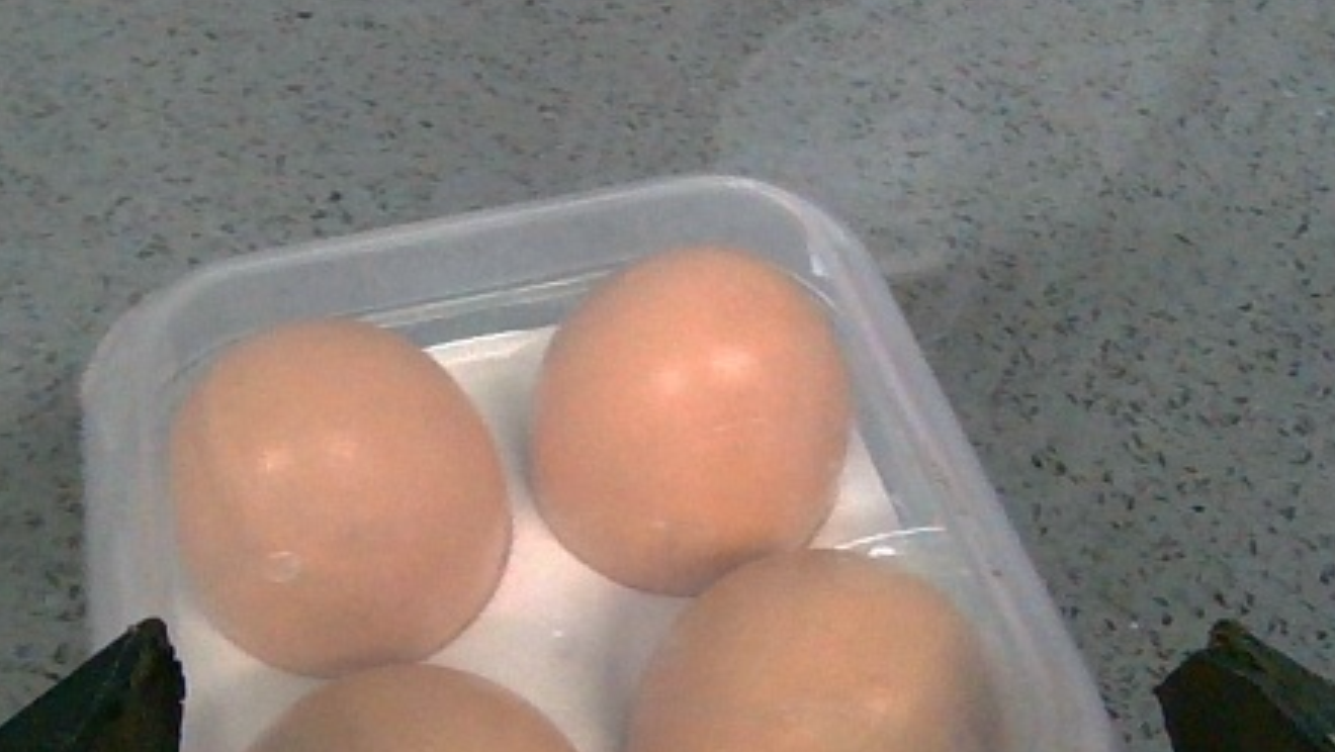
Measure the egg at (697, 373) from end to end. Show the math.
True size ≈ 4.2 cm
Edge pixels: (661, 593), (718, 249)
Size in pixels = sqrt((718 - 661)^2 + (593 - 249)^2) = 349 px
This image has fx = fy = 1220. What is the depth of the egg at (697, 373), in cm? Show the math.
Depth = focal length * true size / size in pixels = 1220 * 4.2 / 349 = 14.7 cm
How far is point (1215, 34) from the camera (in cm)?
27.9
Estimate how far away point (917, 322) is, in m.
0.22
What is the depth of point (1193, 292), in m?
0.23
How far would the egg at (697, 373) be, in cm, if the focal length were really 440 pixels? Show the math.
Depth = focal length * true size / size in pixels = 440 * 4.2 / 349 = 5.3 cm
